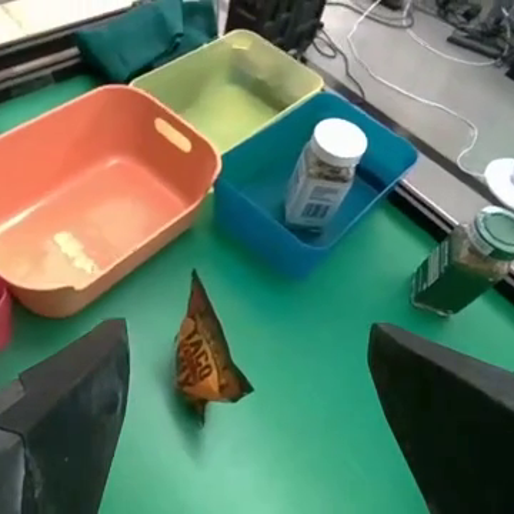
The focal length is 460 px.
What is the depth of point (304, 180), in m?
0.406
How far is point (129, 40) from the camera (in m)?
0.505
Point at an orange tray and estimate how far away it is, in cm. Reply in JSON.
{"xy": [70, 197], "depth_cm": 44.3}
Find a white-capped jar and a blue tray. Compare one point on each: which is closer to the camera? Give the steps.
White-capped jar: pixel (334, 150), depth ~ 37.2 cm
Blue tray: pixel (257, 164), depth ~ 48.4 cm
Depths: 37.2 < 48.4
Closer to the camera: white-capped jar
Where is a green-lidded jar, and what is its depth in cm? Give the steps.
Position in the image: (467, 264)
Edge pixels: (448, 236), (489, 288)
Apparent span = sqrt((489 - 448)**2 + (288 - 236)**2) = 66 px
Actual span ~ 5.2 cm
Distance from the camera = focal length * actual span / apparent span = 460 * 5.2 / 66 = 36.2 cm
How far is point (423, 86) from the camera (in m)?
2.125
